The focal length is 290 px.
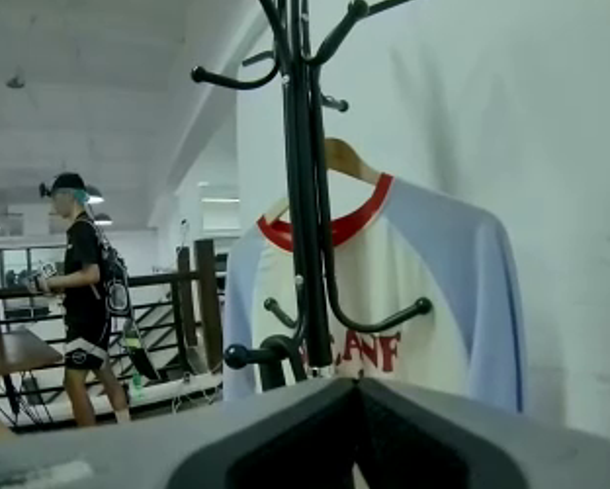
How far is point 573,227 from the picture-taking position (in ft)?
1.046

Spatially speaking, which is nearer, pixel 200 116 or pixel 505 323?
pixel 505 323

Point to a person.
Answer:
(88,294)

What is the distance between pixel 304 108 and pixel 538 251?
40.6cm

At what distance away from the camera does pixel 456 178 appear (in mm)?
482

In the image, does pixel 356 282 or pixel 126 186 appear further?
pixel 126 186

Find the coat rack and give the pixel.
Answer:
(300, 120)

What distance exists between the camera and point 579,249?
313mm

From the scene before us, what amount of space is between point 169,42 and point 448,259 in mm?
3948

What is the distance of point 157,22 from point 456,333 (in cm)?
380.7

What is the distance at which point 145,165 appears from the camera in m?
5.363

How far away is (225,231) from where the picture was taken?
5.351 meters

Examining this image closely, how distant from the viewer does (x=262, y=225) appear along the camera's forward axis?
0.482 m

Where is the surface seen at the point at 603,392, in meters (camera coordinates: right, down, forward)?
(0.417, 0.227, 0.273)

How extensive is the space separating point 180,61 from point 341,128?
124.34 inches

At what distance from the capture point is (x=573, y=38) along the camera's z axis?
0.892 feet

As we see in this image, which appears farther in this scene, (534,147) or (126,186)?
(126,186)

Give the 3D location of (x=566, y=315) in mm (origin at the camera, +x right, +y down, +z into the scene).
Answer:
(383, 115, 333)

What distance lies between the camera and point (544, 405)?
1.167 feet
